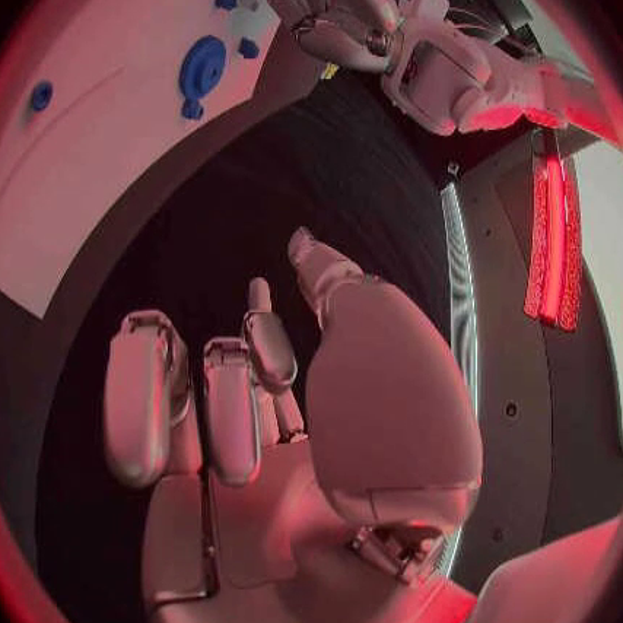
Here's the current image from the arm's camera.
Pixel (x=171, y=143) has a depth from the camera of 0.175 m.
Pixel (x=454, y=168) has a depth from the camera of 2.022 m.
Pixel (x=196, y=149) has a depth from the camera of 0.240 m.
